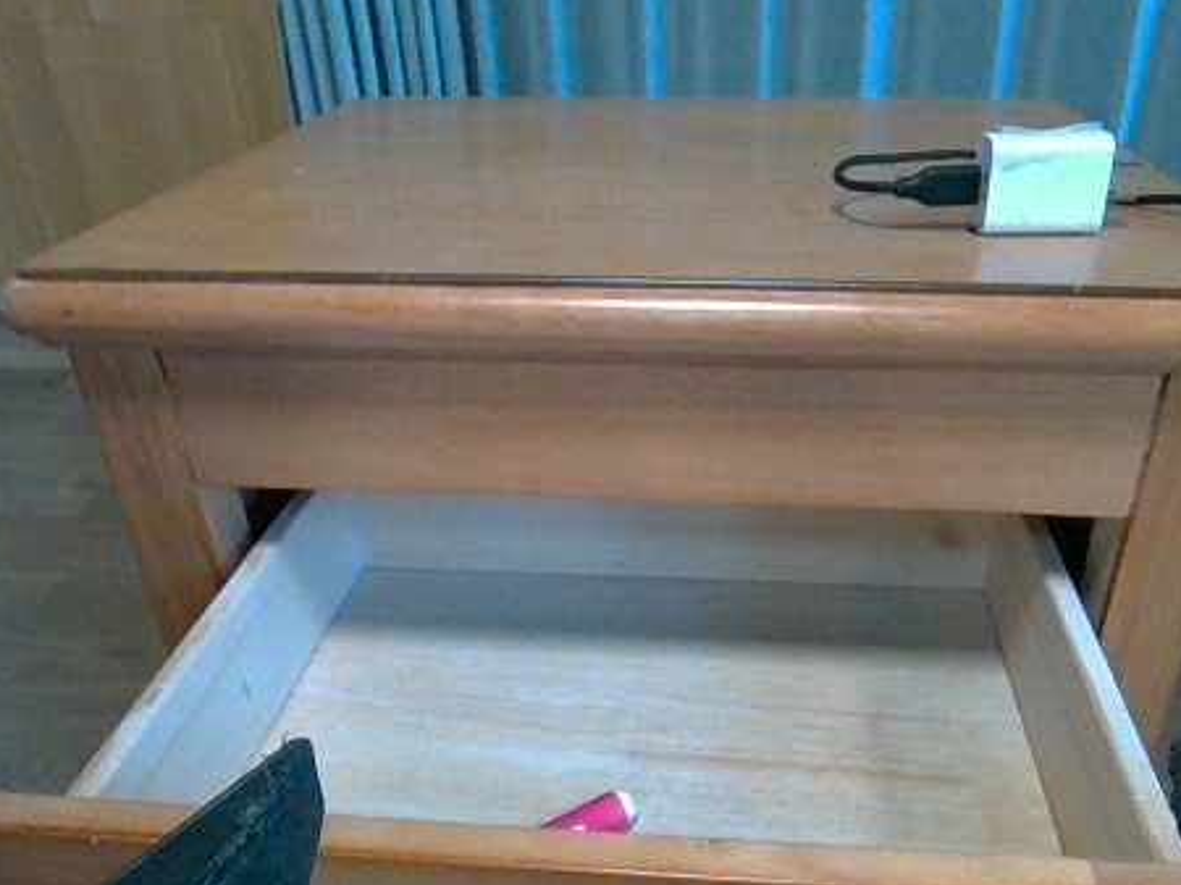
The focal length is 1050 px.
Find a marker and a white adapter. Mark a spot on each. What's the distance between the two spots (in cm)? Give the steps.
Marker: at (612, 802), depth ≈ 40.4 cm
White adapter: at (1045, 185), depth ≈ 39.9 cm
Difference across the image ≈ 29.0 cm
Depth difference = 40.4 - 39.9 = 0.5 cm
Distance = √(difference across the image² + depth difference²) = √(29.0² + 0.5²) = 29.0 cm
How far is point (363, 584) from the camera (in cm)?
55.2
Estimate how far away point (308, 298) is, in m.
0.371
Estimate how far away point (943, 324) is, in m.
0.355
